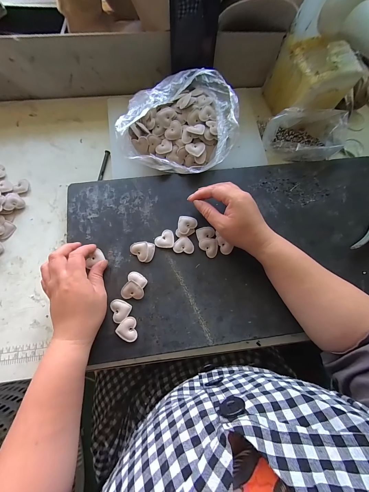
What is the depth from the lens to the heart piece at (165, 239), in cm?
36.7
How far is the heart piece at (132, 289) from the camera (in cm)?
33.9
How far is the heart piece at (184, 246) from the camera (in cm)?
36.4
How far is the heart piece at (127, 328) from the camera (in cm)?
32.6
